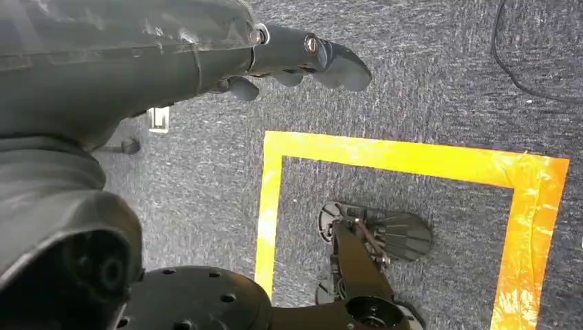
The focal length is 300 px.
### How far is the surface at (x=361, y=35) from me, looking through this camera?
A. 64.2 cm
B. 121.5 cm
A

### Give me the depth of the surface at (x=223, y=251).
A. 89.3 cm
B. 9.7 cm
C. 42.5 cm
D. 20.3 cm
A

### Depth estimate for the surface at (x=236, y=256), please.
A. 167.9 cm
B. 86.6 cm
B

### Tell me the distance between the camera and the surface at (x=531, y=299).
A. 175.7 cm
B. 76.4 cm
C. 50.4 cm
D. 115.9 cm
C

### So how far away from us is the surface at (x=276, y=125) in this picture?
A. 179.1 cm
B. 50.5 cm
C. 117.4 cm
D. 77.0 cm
D

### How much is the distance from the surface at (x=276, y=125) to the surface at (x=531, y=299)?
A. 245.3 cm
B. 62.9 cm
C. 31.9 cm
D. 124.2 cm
B

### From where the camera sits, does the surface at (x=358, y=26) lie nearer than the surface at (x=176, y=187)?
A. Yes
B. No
A

